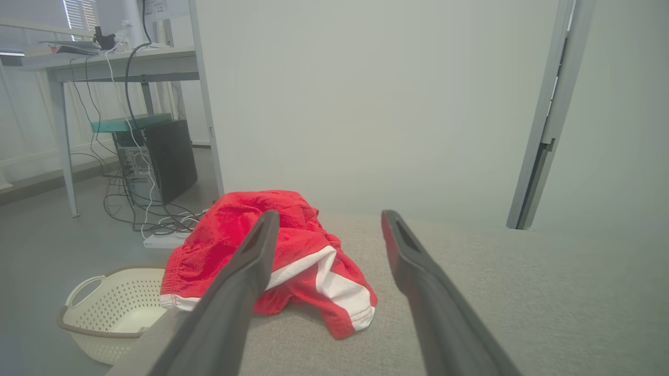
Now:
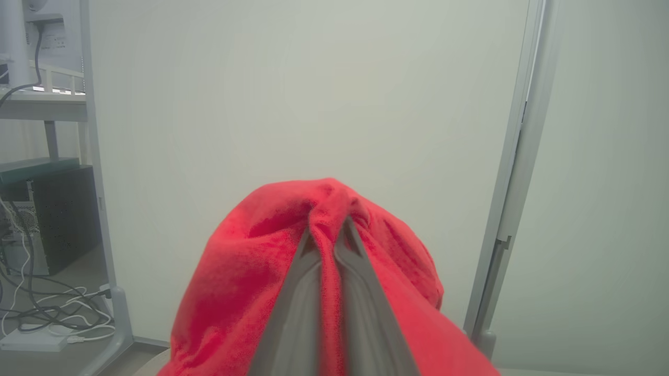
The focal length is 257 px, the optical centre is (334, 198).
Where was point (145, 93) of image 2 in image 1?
[241, 36]
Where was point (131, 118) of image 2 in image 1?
[232, 59]
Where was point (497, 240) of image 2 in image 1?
[541, 144]
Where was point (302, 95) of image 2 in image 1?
[367, 22]
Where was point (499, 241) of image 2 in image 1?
[544, 145]
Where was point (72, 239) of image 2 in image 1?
[176, 178]
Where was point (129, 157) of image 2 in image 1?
[232, 91]
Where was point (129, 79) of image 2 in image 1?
[229, 26]
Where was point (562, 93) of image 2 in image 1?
out of view
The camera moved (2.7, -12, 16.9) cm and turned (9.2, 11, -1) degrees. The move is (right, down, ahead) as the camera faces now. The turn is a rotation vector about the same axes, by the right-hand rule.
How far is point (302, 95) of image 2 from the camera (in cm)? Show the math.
Same point in image 1: (367, 22)
Lens distortion: small
Without the rotation = (367, 22) rotated by (-9.2, -11, 1) degrees = (319, 78)
Disparity in x = 319 - 302 = 17 px
Pixels from centre = 319 - 334 = -15 px
Depth = (focal length * move right - pixels from centre * move ahead) / disparity = (257 * 2.7 - (-15) * 16.9) / 17 = (693.9 - (-253.5)) / 17 = 947.4 / 17 = 55.7 cm
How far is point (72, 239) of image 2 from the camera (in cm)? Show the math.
Same point in image 1: (176, 178)
Lens distortion: too large to triangulate
Depth: about 126.9 cm
